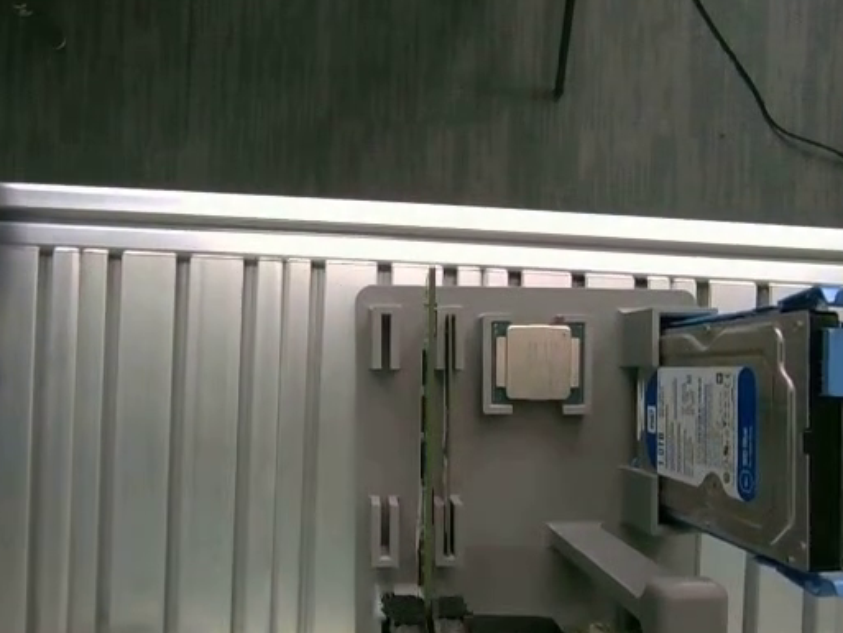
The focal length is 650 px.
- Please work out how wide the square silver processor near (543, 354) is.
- 4.8 cm.
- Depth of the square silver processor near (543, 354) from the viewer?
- 37.4 cm.
